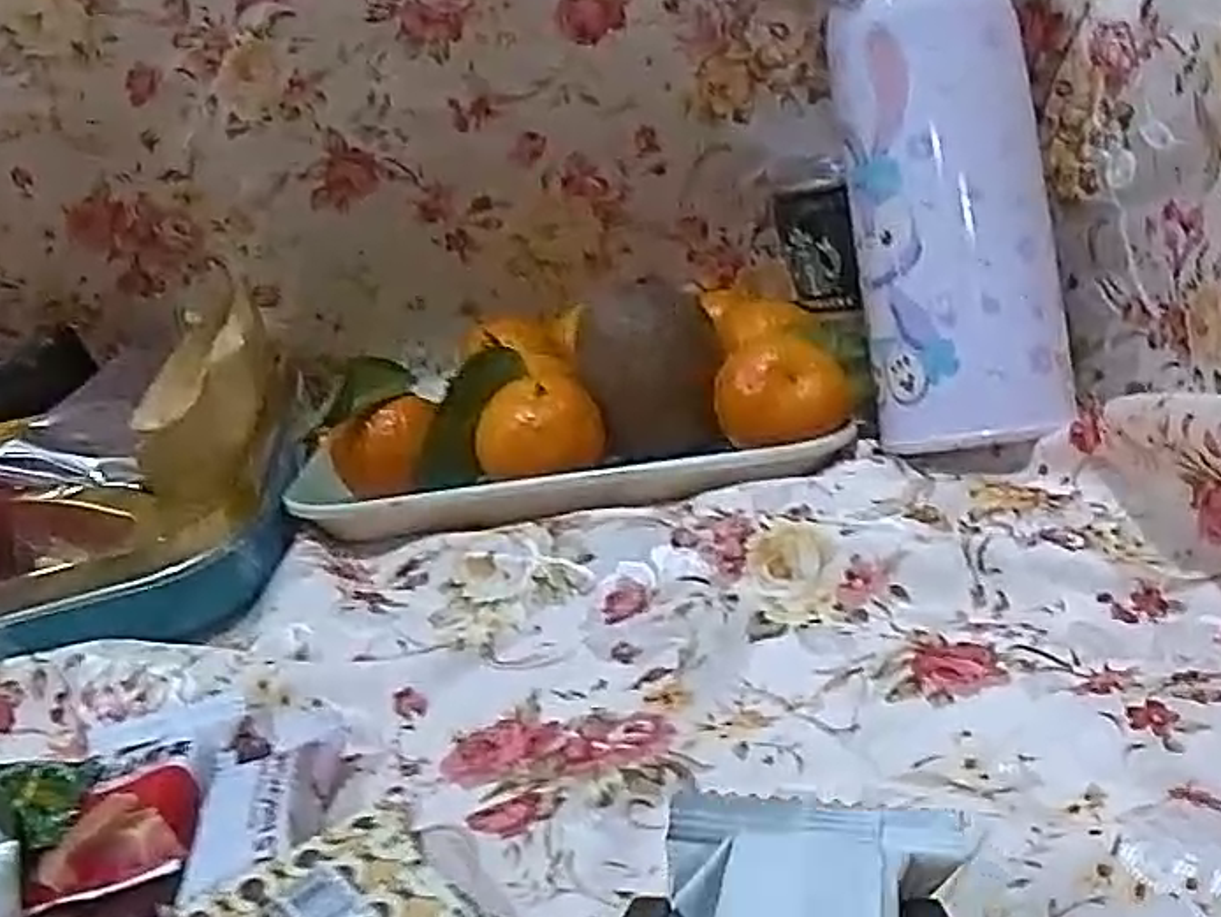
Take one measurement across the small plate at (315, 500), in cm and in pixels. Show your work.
Physical size ~ 16.8 cm
Edge pixels: (285, 499), (800, 474)
Apparent size = sqrt((800 - 285)**2 + (499 - 474)**2) = 516 px
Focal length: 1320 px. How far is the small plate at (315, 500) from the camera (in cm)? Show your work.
Depth = focal length * physical size / apparent size = 1320 * 16.8 / 516 = 43.0 cm
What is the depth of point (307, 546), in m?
0.391
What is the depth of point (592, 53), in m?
0.444
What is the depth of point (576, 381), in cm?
40.9
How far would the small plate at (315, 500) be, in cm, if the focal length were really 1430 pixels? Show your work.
Depth = focal length * physical size / apparent size = 1430 * 16.8 / 516 = 46.6 cm
